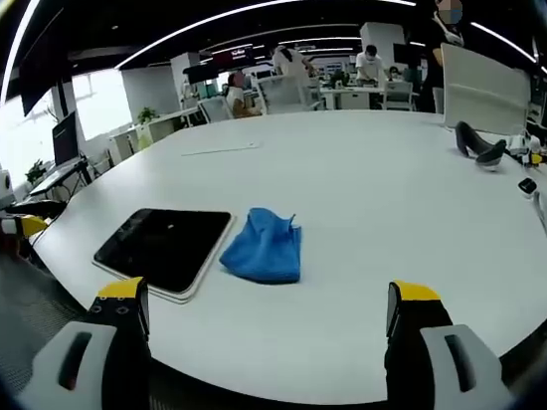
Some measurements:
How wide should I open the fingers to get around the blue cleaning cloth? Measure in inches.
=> Roughly 3.2 inches
